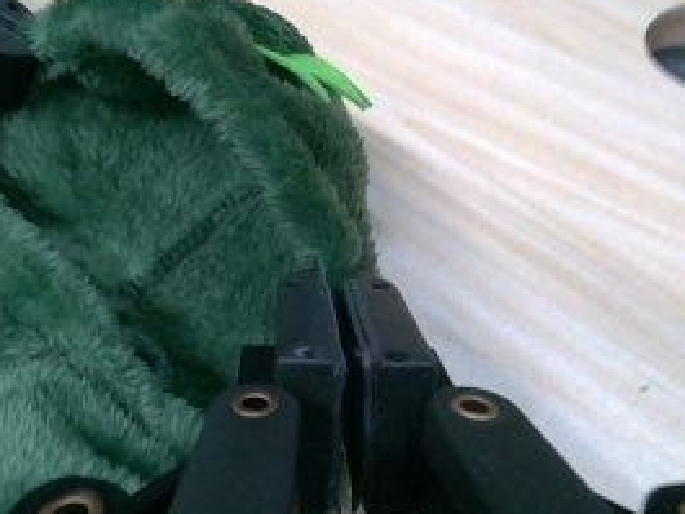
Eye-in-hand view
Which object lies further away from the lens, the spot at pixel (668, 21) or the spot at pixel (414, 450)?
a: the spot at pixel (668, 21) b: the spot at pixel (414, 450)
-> a
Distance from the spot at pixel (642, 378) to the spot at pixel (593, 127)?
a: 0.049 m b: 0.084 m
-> b
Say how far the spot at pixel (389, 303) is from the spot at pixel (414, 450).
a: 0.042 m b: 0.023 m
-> b
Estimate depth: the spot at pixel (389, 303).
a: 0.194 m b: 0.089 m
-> b
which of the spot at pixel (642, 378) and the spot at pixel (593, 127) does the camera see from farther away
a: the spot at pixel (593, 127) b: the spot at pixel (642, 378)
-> a
